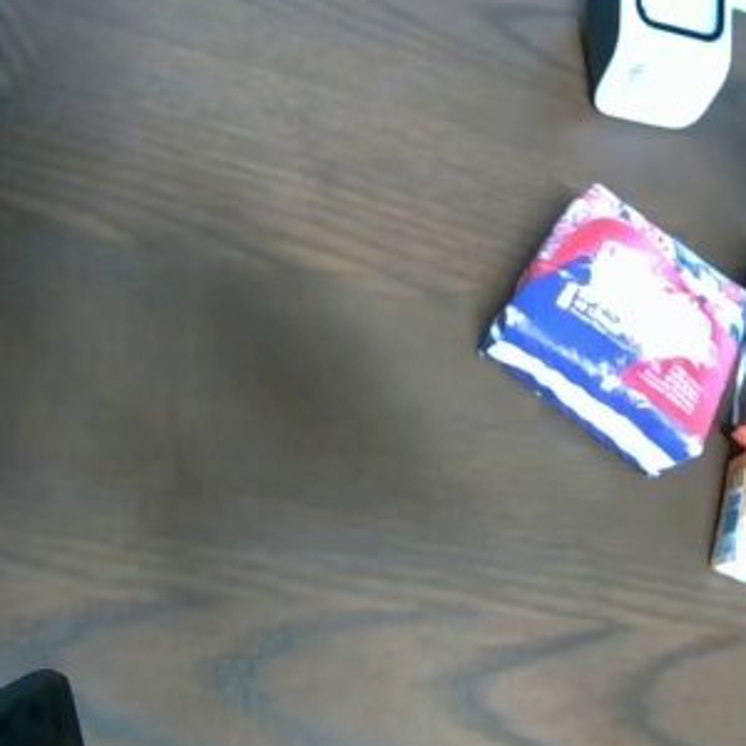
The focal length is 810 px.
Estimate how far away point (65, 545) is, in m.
0.363
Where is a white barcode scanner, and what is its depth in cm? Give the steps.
Pixel: (660, 23)
Edge pixels: (588, 55), (729, 55)
Size in the image = 729 - 588 = 141 px
Actual size ≈ 9.5 cm
Depth = focal length · actual size / size in the image = 810 · 9.5 / 141 = 54.6 cm
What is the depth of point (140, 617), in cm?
36.5
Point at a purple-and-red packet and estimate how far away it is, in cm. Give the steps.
Pixel: (620, 322)
Edge pixels: (532, 262), (719, 398)
Size in the image = √((719 - 532)² + (398 - 262)²) = 231 px
Actual size ≈ 13.7 cm
Depth = focal length · actual size / size in the image = 810 · 13.7 / 231 = 48.0 cm
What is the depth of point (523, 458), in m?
0.463
